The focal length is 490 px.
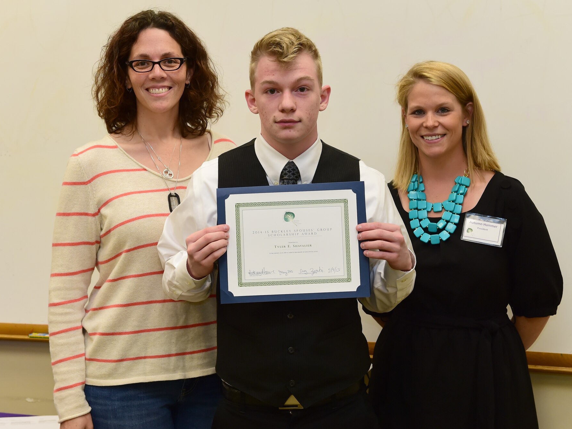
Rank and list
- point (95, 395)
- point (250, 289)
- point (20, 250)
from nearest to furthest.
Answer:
point (250, 289), point (95, 395), point (20, 250)

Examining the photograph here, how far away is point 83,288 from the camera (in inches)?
61.6

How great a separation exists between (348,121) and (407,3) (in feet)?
1.80

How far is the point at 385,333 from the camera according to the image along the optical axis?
1845mm

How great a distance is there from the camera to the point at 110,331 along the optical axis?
4.94 feet

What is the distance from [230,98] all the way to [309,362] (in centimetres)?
146

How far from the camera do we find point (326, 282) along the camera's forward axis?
127 cm

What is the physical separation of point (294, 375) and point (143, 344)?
511 millimetres

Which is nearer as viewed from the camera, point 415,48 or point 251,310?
point 251,310

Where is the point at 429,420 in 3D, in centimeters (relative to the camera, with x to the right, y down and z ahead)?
(49, 70, 167)

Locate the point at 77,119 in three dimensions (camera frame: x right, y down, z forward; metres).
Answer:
(-1.06, -0.48, 2.51)

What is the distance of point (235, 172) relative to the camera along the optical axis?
138 centimetres

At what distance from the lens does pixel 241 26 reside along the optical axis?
2289 millimetres

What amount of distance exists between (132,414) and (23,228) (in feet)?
5.03

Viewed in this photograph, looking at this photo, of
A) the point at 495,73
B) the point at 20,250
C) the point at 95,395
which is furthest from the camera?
the point at 20,250

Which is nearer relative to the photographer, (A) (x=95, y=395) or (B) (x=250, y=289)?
(B) (x=250, y=289)

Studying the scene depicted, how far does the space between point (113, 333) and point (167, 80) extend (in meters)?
0.82

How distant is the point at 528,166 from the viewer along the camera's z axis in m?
2.05

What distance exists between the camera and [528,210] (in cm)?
170

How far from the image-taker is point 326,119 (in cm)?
224

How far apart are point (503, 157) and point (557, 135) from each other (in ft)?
0.72

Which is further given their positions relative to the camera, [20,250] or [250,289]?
[20,250]

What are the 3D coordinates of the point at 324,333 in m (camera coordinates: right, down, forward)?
(0.10, 0.32, 1.31)
